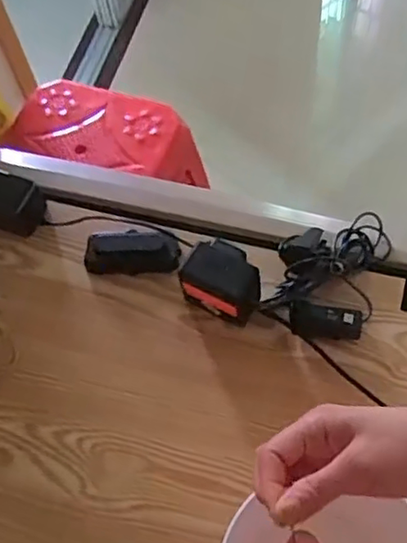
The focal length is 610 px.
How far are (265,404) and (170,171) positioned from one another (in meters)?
0.605

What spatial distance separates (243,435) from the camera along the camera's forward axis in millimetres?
612

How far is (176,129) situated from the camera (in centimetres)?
106.9

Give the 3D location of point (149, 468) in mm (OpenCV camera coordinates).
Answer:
(-55, 199, 604)

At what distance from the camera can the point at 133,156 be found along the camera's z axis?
42.52 inches

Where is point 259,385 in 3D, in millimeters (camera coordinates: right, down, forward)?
(60, 123, 642)

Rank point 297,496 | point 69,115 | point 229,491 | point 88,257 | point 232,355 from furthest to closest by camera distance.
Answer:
point 69,115
point 88,257
point 232,355
point 229,491
point 297,496

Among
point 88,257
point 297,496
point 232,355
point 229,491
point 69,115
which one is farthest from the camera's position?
point 69,115

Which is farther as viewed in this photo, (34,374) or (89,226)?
(89,226)

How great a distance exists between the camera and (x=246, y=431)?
615 mm

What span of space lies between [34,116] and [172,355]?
657mm

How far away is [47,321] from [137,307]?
0.343ft

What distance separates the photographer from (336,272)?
0.682m

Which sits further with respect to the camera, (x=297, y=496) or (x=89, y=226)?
(x=89, y=226)

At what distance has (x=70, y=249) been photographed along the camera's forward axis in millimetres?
746

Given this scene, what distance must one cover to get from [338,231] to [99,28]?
173.9 cm

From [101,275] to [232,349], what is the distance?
0.596ft

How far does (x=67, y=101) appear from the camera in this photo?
1148 mm

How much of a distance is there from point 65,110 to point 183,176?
0.234 metres

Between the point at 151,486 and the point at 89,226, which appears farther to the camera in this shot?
the point at 89,226

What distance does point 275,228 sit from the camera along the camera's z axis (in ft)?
2.450

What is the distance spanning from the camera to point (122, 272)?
2.381 feet

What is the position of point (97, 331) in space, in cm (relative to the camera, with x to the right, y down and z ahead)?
(-12.0, 6.9, 69.9)
